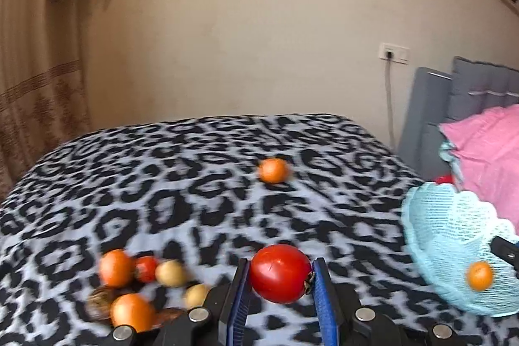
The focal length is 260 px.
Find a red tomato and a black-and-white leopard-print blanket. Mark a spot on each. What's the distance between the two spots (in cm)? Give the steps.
Red tomato: at (280, 270), depth ≈ 10.5 cm
Black-and-white leopard-print blanket: at (178, 190), depth ≈ 33.4 cm
Gap across the image ≈ 14.7 cm
Depth gap = 33.4 − 10.5 = 22.9 cm
Total distance = √(gap across the image² + depth gap²) = √(14.7² + 22.9²) = 27.2 cm
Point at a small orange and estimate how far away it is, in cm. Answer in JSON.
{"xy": [478, 274], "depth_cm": 22.7}
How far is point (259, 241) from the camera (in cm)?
29.0
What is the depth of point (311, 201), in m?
0.354
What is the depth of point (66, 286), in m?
0.198
